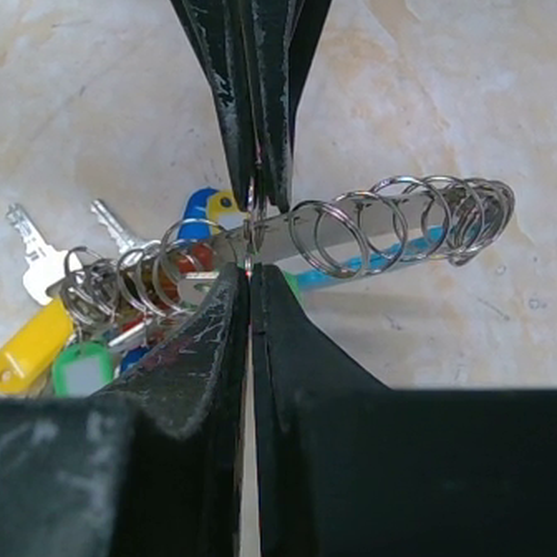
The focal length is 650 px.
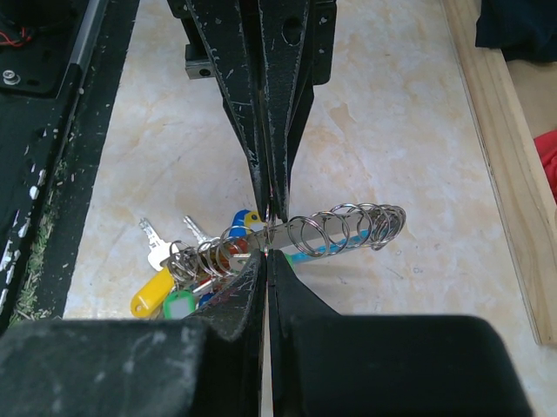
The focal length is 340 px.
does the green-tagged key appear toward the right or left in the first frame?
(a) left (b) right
a
